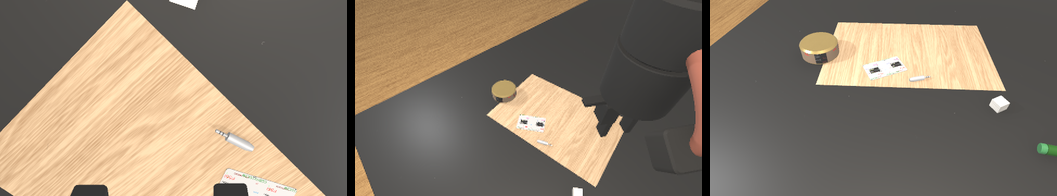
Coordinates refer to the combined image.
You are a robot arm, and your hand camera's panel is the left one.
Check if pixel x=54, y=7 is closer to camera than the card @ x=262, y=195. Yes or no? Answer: Yes
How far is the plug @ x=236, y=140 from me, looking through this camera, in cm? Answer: It's about 41.7 centimeters away.
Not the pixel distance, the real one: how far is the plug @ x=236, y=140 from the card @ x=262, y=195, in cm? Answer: Just about 8.4 centimeters.
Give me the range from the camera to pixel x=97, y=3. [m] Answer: 0.374 meters.
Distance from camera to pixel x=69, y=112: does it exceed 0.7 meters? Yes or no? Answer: No
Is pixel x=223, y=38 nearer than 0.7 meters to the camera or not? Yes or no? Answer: Yes
